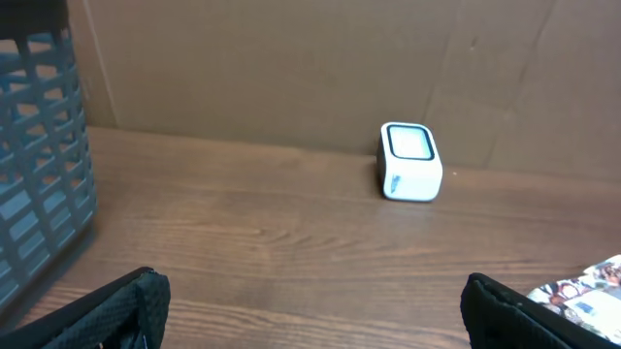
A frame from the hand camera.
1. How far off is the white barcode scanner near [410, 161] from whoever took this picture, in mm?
493mm
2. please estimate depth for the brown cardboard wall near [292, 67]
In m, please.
0.582m
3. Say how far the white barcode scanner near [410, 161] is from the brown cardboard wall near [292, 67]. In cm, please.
27.6cm
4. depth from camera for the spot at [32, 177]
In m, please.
0.266m
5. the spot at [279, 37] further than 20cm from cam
yes
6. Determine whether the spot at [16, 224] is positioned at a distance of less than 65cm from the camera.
yes
